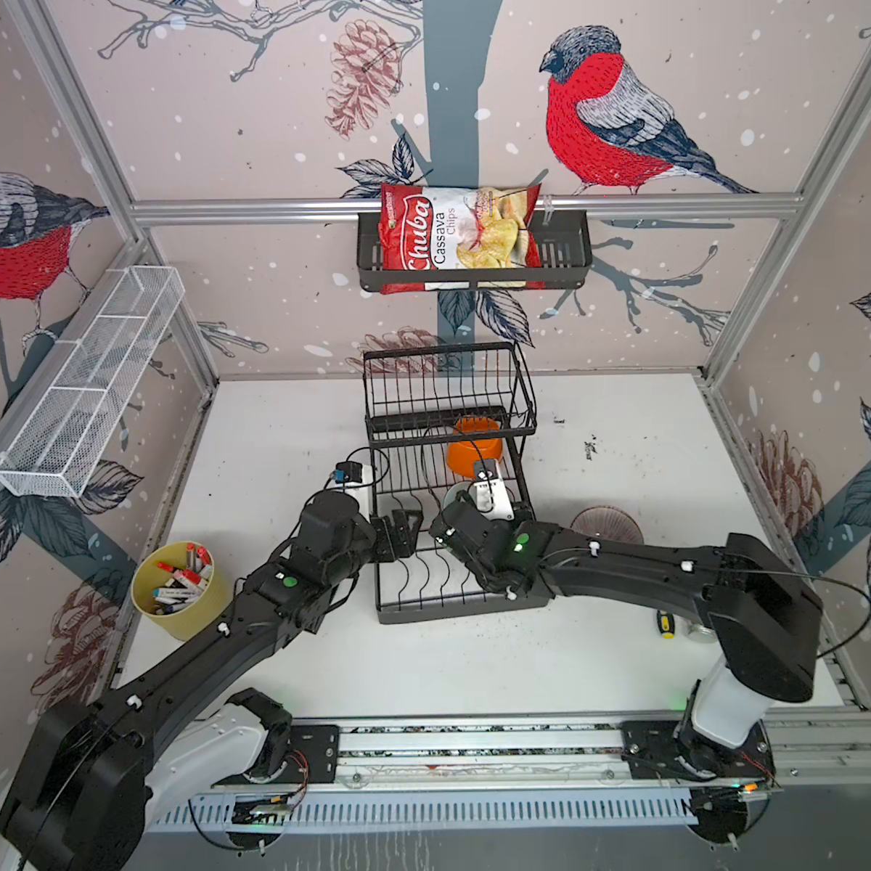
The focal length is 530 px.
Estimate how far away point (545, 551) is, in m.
0.59
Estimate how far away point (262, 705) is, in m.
0.67
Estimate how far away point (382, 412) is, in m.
1.11
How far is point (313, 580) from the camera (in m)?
0.63
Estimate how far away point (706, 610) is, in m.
0.46
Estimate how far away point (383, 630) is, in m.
0.87
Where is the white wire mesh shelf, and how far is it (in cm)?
(130, 316), 89.7 cm
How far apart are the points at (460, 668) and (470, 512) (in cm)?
32.3
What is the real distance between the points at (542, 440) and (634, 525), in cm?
30.5
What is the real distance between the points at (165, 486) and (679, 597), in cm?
100.2
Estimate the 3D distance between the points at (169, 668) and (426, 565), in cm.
49.2
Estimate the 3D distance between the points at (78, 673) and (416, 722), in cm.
53.5
